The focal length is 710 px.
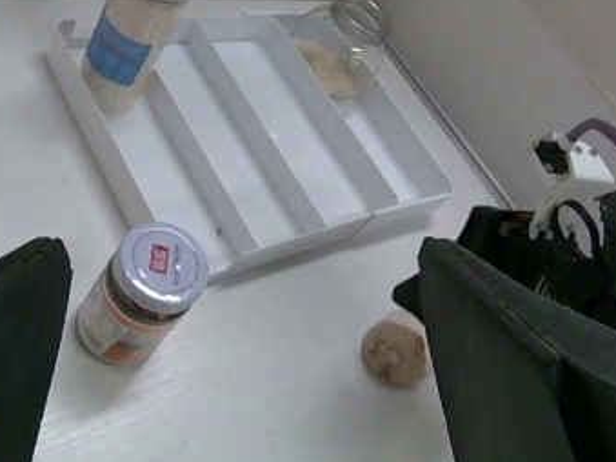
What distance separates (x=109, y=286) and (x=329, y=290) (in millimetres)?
245

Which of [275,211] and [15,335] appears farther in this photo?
[275,211]

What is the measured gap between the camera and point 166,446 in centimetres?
48.5

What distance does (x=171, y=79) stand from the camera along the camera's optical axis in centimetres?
68.2

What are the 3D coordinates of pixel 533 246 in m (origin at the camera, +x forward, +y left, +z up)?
(0.480, -0.148, -0.009)

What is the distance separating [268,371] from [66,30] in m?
0.34

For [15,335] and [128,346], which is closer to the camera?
[15,335]

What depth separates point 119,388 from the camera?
0.49 m

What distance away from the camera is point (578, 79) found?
0.86 m

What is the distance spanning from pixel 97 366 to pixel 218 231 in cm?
16.4

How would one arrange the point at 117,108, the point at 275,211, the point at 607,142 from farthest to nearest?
the point at 607,142 > the point at 275,211 > the point at 117,108

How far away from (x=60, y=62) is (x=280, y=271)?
0.26 metres

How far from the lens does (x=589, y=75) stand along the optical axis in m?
0.85

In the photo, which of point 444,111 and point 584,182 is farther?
point 444,111

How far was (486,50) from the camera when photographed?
3.030ft

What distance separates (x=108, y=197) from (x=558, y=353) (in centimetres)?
52.2

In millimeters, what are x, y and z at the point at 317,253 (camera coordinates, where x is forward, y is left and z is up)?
(657, -8, -20)

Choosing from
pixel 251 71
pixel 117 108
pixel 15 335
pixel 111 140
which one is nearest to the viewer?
pixel 15 335

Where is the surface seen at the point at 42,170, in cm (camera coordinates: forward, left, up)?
(55.1, 21.1, 4.8)

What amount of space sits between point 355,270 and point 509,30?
42.9 centimetres

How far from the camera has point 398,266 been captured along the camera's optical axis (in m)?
0.71

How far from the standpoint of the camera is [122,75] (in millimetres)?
580

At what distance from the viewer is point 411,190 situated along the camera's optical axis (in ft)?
2.54
